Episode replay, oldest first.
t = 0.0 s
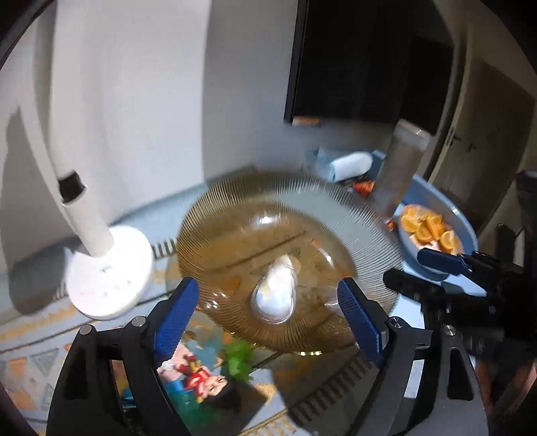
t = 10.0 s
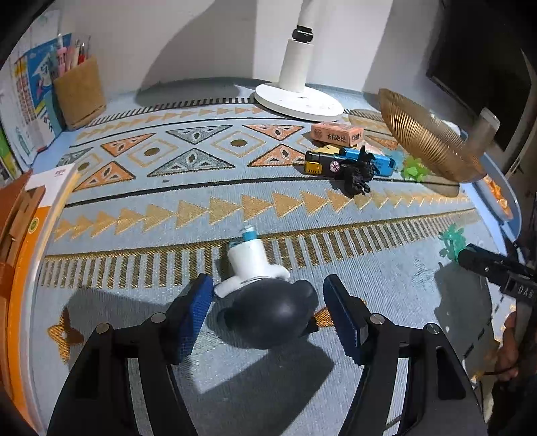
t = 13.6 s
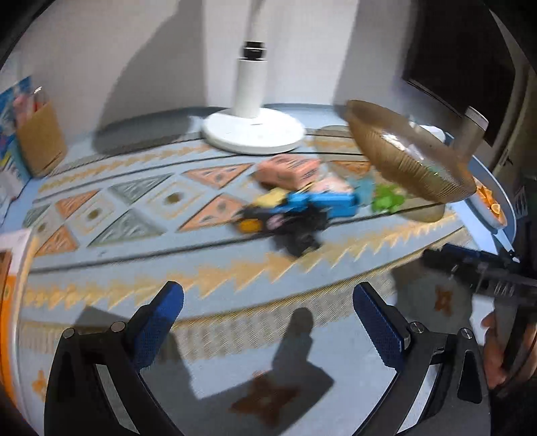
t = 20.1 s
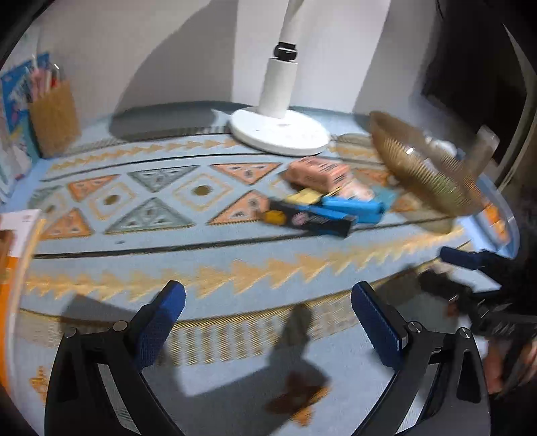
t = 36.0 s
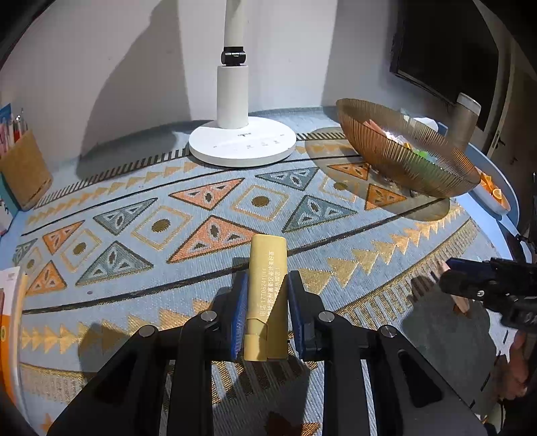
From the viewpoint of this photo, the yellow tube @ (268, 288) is 11.2 cm away.
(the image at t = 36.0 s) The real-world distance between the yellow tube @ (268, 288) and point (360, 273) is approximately 8.4 cm.
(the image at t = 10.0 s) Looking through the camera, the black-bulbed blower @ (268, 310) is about 8.9 cm away.
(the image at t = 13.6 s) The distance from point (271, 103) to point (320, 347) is 41.2 cm.
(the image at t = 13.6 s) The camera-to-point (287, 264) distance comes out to 16.4 cm.
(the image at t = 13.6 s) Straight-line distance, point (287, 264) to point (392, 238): 12.8 cm.
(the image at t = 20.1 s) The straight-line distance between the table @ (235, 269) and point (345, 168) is 15.2 cm.
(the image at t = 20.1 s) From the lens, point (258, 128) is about 27.0 cm away.
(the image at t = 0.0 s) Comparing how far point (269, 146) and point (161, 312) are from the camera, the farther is point (269, 146).
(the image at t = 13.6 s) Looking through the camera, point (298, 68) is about 31.6 cm away.
